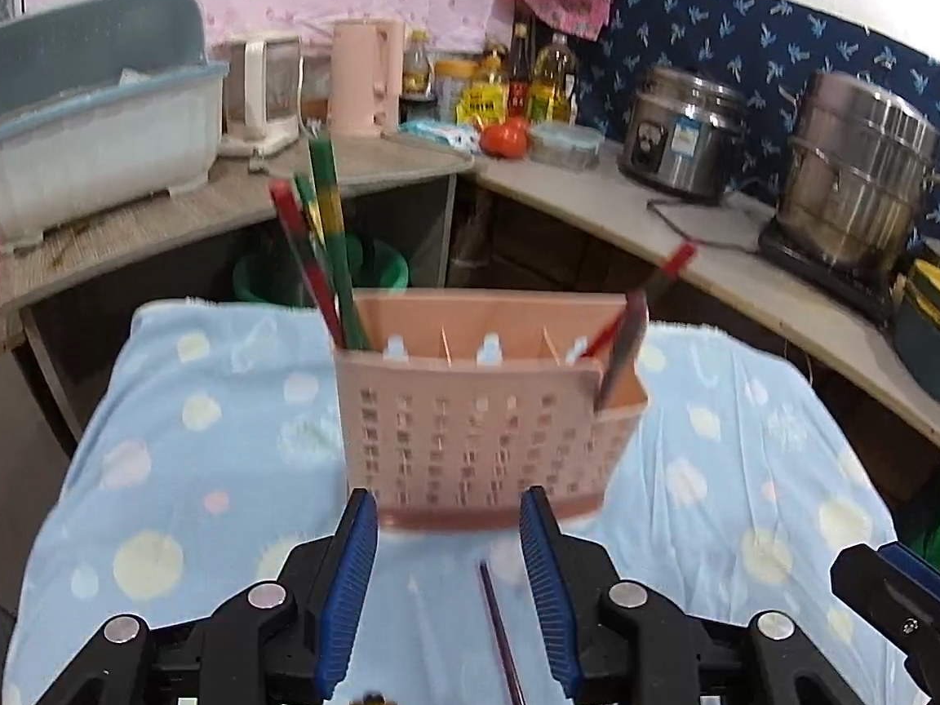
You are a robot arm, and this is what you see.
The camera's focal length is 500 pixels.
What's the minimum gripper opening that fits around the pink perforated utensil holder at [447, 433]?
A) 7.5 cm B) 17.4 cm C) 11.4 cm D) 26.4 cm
B)

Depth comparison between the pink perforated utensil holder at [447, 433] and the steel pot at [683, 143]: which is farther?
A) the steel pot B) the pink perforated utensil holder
A)

